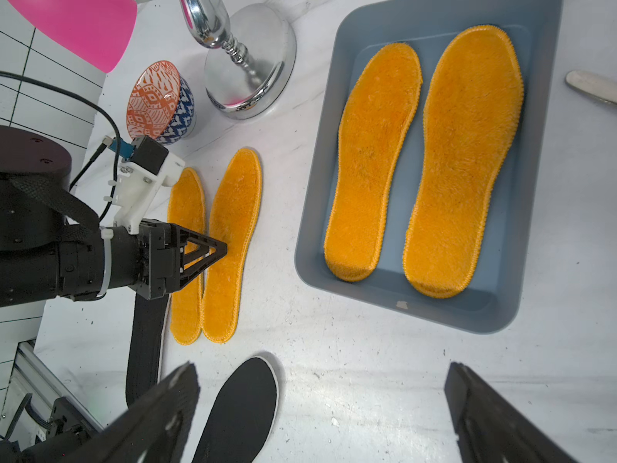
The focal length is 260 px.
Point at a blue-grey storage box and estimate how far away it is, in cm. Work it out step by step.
Position in the image: (424, 23)
Edge pixels: (317, 137), (537, 169)
Apparent size = √((537 − 317)² + (169 − 137)²) = 222 px
Physical size ≈ 20.3 cm
Distance from the camera = focal length × physical size ÷ apparent size = 260 × 20.3 ÷ 222 = 23.8 cm
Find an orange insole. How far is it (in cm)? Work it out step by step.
Position in the image: (380, 108)
Edge pixels: (338, 153), (394, 167)
Apparent size = √((394 − 338)² + (167 − 153)²) = 58 px
Physical size ≈ 6.4 cm
Distance from the camera = focal length × physical size ÷ apparent size = 260 × 6.4 ÷ 58 = 28.7 cm
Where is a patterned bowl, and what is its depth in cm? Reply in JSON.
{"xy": [151, 93], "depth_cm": 40.6}
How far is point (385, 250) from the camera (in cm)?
26.4
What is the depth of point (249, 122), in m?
0.37
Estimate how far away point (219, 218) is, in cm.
35.7
